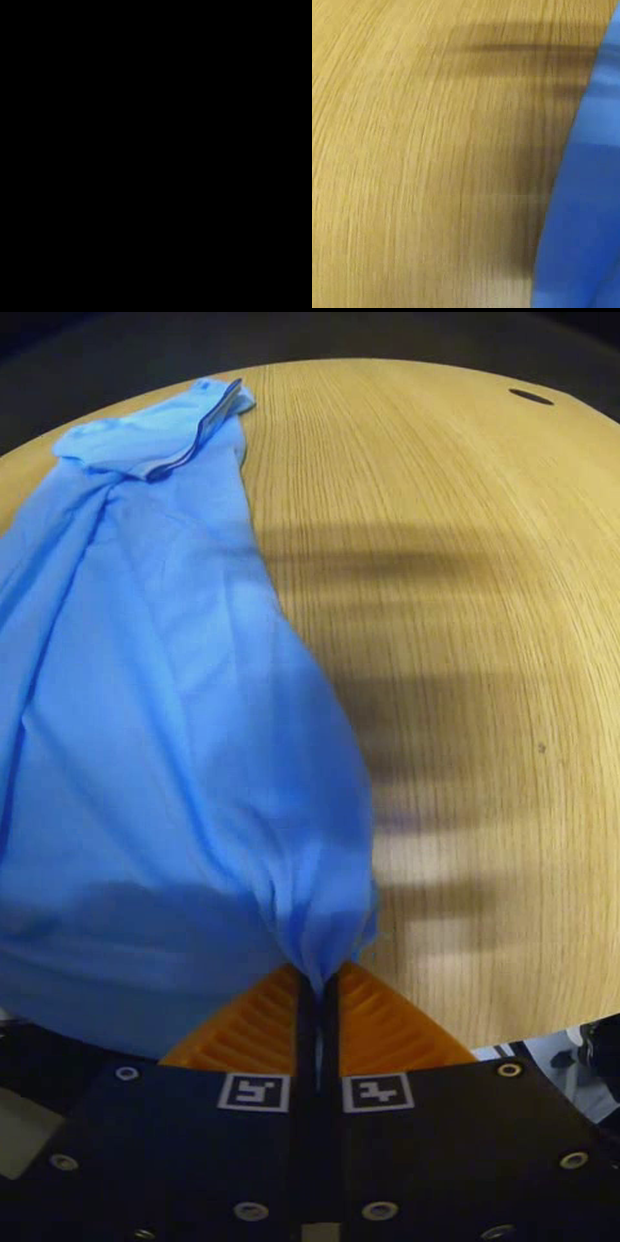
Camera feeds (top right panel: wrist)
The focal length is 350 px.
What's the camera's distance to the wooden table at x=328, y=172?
Around 6.5 in.
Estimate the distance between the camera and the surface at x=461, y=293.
Around 5.0 in.
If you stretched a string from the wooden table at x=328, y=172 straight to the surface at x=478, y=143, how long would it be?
Around 3.1 in.
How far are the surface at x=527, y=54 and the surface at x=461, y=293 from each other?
Around 5.4 in.
